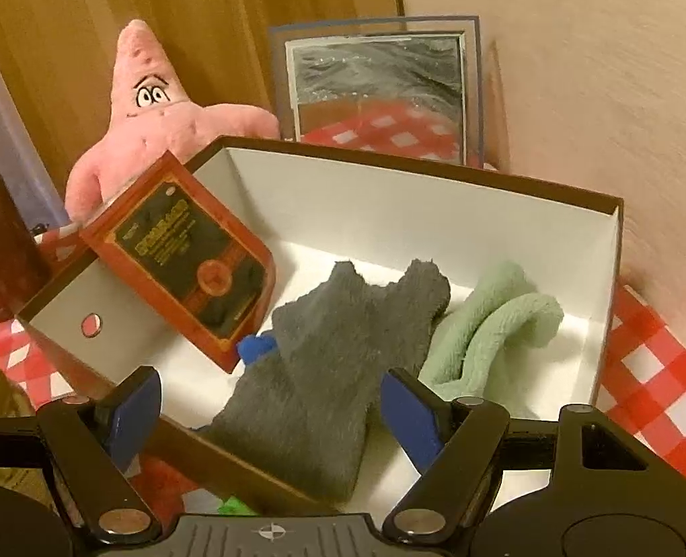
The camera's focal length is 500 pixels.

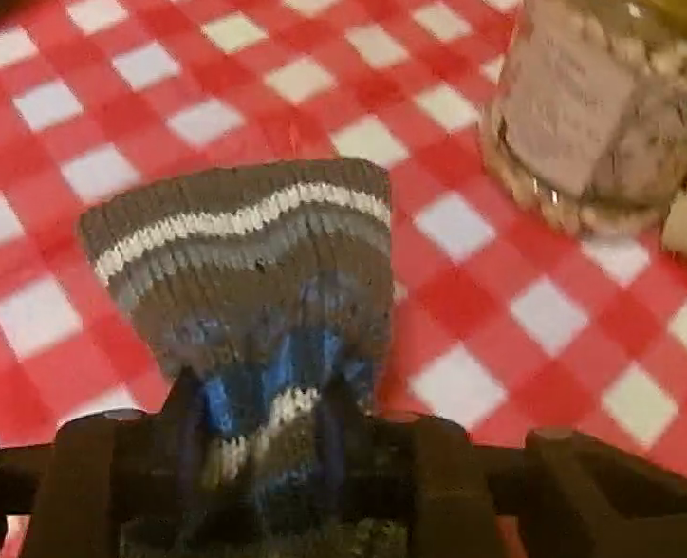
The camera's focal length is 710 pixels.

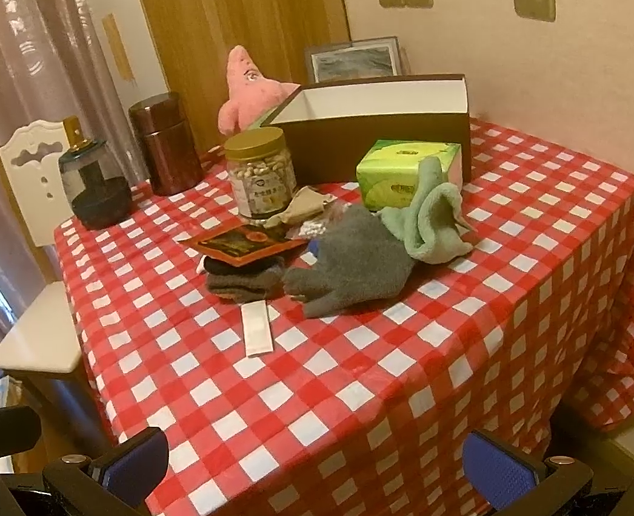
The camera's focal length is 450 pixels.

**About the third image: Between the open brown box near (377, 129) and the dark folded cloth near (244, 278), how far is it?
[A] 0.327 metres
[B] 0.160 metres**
[A] 0.327 metres

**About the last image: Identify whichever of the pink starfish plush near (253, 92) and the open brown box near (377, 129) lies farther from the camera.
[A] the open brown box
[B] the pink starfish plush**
[B] the pink starfish plush

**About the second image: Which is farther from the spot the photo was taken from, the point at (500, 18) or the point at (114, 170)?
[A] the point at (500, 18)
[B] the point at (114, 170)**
[A] the point at (500, 18)

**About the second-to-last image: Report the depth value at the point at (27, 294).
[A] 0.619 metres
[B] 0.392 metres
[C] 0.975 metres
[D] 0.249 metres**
[D] 0.249 metres

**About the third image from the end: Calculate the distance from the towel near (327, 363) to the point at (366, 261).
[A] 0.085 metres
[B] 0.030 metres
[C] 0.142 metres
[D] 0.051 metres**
[C] 0.142 metres

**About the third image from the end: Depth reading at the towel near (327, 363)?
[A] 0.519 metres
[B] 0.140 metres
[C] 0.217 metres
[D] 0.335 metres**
[D] 0.335 metres

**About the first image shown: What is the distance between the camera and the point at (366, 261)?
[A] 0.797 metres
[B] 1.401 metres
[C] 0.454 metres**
[C] 0.454 metres

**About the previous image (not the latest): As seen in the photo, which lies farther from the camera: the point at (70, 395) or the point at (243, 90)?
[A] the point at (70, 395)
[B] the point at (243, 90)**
[B] the point at (243, 90)

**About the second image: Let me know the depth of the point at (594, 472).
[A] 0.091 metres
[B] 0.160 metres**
[A] 0.091 metres

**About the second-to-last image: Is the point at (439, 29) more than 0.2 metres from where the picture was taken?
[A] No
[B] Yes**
[B] Yes

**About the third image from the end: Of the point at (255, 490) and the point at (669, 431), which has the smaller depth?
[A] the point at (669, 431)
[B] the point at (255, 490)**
[B] the point at (255, 490)

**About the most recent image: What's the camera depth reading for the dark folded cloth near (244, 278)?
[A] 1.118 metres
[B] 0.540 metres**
[B] 0.540 metres

